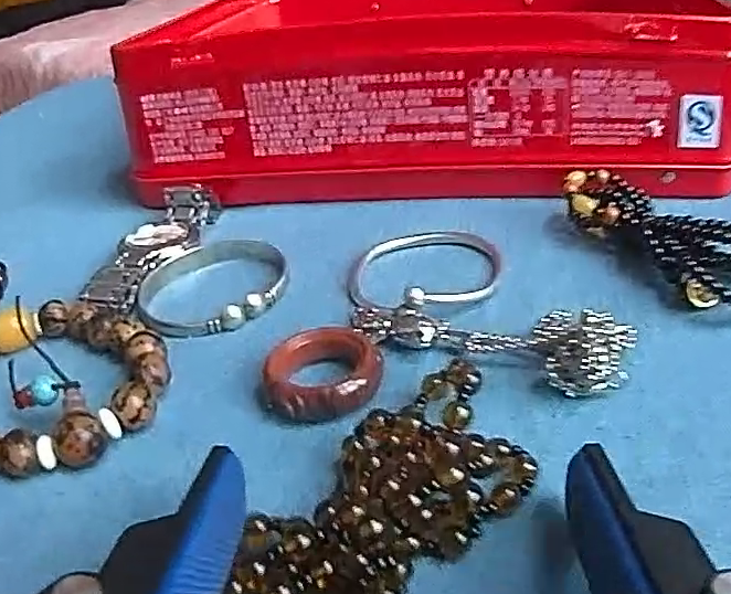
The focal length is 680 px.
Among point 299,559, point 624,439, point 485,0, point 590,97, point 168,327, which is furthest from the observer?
point 485,0

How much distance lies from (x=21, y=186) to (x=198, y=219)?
143 millimetres

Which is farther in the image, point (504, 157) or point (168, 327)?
point (504, 157)

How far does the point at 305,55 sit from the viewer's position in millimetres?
223

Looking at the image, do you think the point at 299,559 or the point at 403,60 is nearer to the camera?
the point at 299,559

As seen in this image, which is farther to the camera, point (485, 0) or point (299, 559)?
point (485, 0)

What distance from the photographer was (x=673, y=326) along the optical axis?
0.543ft

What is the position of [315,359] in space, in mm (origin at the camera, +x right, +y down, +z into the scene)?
(-13, 15, 168)

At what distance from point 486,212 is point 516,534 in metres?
0.136

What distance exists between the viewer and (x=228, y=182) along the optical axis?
253 millimetres

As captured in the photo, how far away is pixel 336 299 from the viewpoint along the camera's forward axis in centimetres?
19.4

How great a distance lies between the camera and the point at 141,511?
5.17 inches

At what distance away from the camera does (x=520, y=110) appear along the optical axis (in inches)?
8.70

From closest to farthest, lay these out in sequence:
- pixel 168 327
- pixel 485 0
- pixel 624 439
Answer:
pixel 624 439, pixel 168 327, pixel 485 0

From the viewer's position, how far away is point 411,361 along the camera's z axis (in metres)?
0.166

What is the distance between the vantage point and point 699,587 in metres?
0.071

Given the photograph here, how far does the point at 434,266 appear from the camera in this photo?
0.204 metres

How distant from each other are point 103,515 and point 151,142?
0.162 meters

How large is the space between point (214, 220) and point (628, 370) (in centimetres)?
16.1

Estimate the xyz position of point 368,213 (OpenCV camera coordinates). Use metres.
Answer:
(0.001, -0.030, 0.241)

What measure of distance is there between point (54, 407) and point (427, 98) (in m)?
0.154

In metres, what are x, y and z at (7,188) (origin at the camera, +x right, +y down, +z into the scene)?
(-0.188, -0.056, 0.317)

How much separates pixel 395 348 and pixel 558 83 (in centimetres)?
11.1
